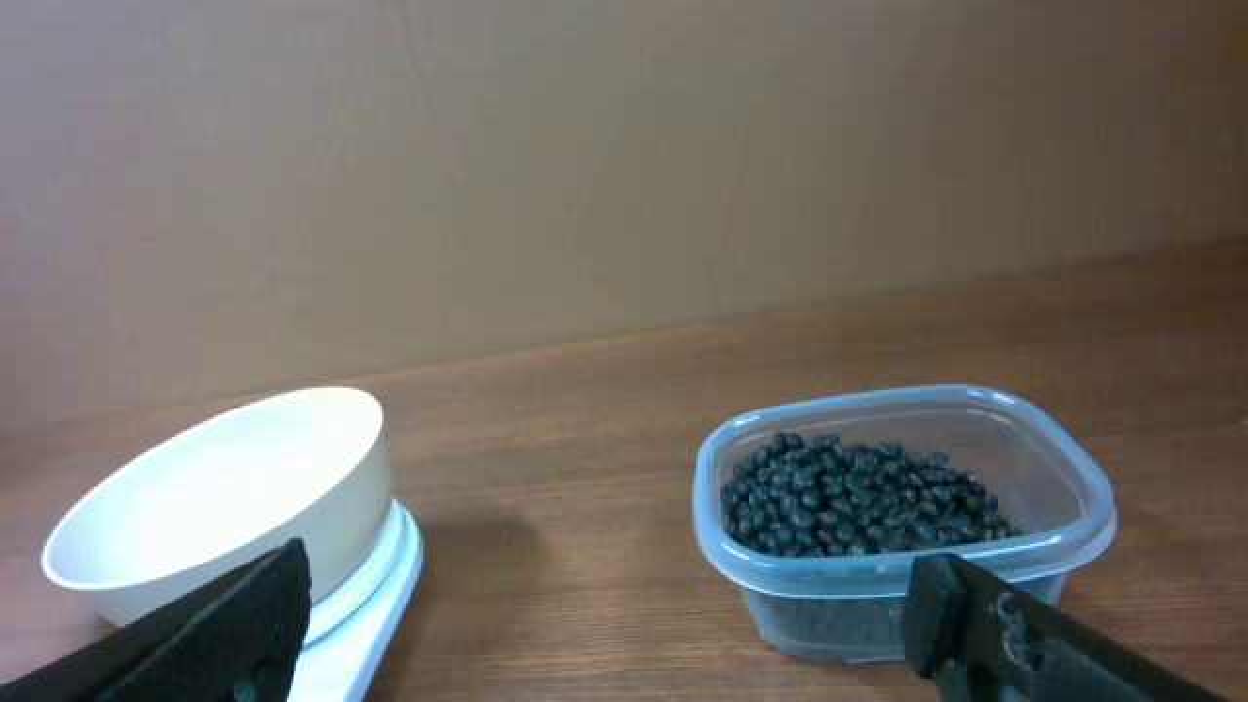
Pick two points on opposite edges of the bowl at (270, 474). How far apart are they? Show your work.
Physical size: about 16.6 cm
Edge pixels: (56, 526), (389, 485)
Size in the image = sqrt((389 - 56)^2 + (526 - 485)^2) = 336 px
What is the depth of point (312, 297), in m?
0.661
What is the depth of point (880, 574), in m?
0.225
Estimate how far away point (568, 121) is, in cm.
56.0
